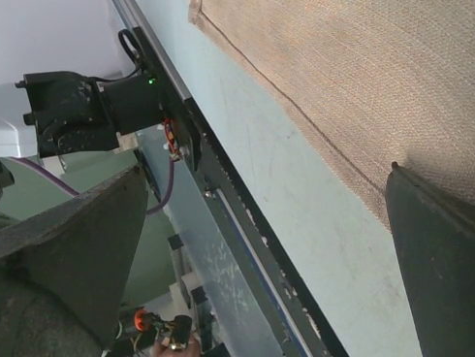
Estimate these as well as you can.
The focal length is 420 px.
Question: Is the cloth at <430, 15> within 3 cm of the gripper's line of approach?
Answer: No.

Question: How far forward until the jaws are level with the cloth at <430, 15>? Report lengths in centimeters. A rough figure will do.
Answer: 2 cm.

